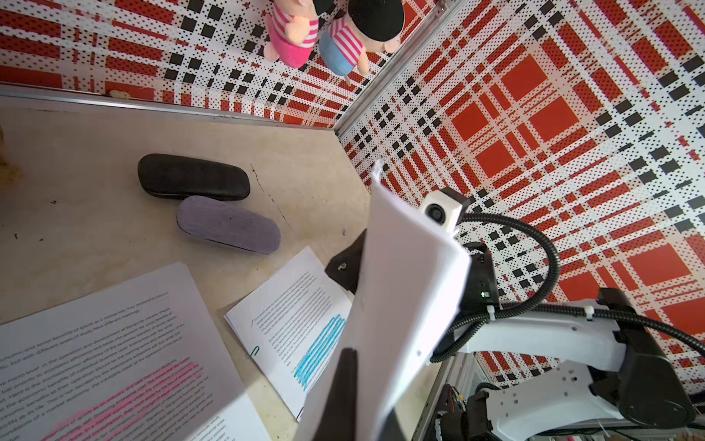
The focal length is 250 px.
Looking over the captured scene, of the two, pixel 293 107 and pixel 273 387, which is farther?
pixel 293 107

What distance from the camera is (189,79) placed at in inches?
19.53

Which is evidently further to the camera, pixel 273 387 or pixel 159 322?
pixel 273 387

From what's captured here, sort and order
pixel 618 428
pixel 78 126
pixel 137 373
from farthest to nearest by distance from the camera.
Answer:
pixel 78 126 → pixel 618 428 → pixel 137 373

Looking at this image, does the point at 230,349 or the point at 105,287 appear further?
the point at 230,349

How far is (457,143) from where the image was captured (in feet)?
2.335

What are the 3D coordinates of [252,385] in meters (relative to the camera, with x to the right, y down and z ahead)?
(-0.138, 0.214, 0.360)

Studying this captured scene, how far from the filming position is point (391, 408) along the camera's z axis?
0.065 meters

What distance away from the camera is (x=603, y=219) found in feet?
1.847

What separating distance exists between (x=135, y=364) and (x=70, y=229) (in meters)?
0.166

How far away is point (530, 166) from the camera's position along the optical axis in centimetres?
62.3

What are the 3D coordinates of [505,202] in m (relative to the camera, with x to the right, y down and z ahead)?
(0.408, -0.046, 0.670)

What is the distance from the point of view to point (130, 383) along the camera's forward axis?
0.283 meters

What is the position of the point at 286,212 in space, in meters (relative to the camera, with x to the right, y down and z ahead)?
(-0.139, -0.016, 0.546)

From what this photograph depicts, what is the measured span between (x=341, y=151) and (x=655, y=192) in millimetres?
739

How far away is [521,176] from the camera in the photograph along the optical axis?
0.639m

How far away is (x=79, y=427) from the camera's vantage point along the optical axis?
24.9cm

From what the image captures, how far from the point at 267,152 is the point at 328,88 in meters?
0.271

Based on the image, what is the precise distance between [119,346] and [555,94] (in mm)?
870

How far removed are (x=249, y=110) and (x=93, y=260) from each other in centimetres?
44.6

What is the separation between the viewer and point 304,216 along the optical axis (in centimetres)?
57.5

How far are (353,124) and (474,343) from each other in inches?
28.62

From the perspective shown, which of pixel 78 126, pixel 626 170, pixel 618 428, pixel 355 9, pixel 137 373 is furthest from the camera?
pixel 626 170
